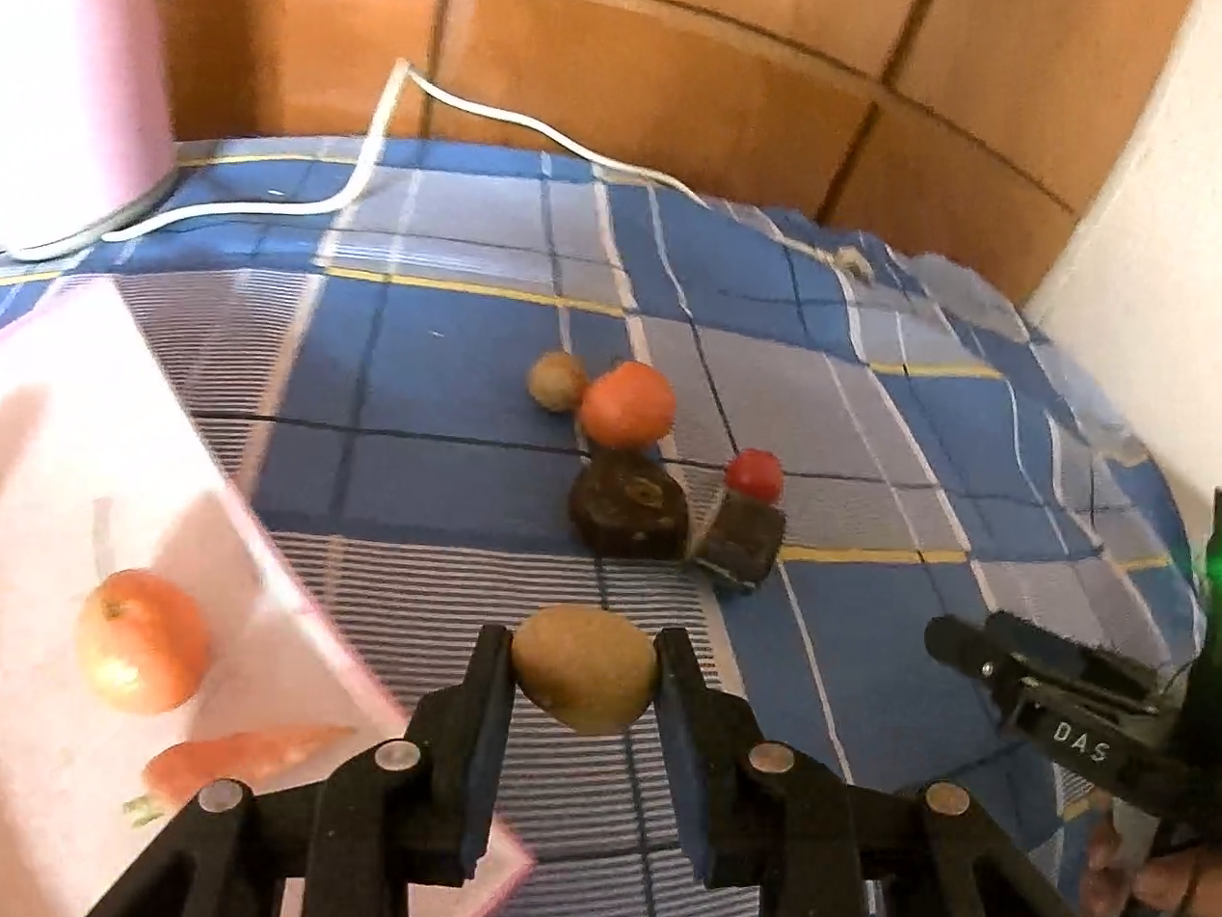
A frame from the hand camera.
1. How broad is the kiwi at (583, 669)?
(a) 6.3 cm
(b) 2.8 cm
(c) 9.5 cm
(d) 4.2 cm
b
2. Next: the carrot at (239, 756) or the kiwi at (583, 669), which is closer to the camera?
(a) the kiwi
(b) the carrot
a
